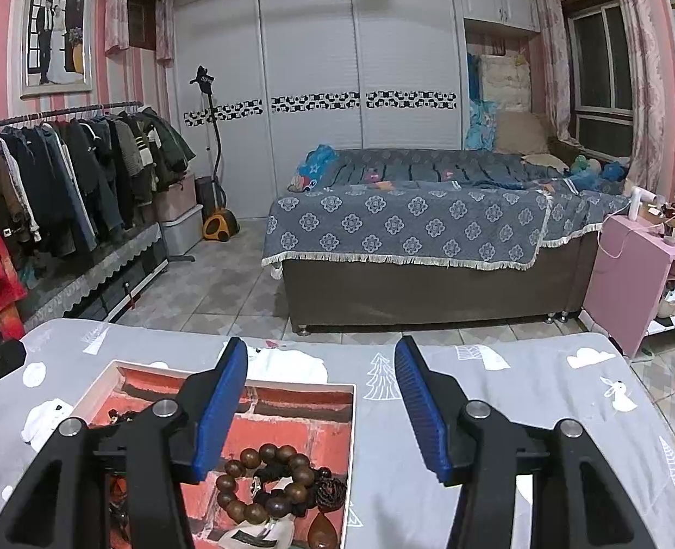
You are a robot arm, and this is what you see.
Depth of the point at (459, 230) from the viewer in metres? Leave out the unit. 1.38
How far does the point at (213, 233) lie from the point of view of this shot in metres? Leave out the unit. 3.06
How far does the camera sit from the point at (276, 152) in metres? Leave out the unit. 3.23
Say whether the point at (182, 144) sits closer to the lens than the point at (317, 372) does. No
